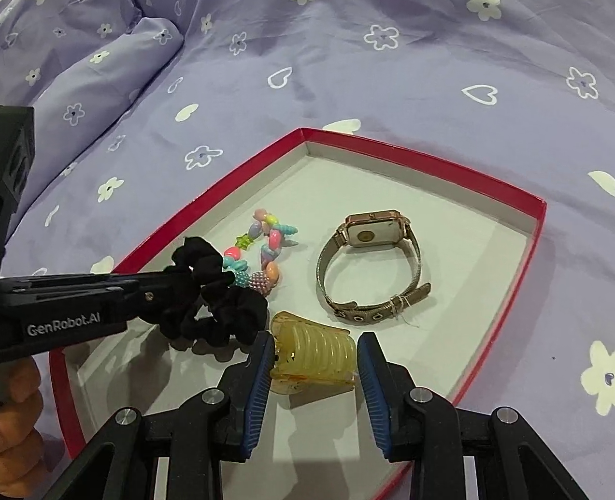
- In terms of distance to the camera, which is greater: point (161, 161) or point (242, 228)?
- Point (161, 161)
- For this photo, is point (464, 398) or point (497, 115) closer to the camera?
- Point (464, 398)
- Give me the range from the camera to point (288, 14). In millimetres, please. No need to be exact.
- 323mm
- Is point (161, 60) farther from the camera than point (533, 229)? Return a boolean.
- True
- Quick check: how far is point (161, 60) from point (242, 228), in millimetres? No need to be exact.
- 544mm
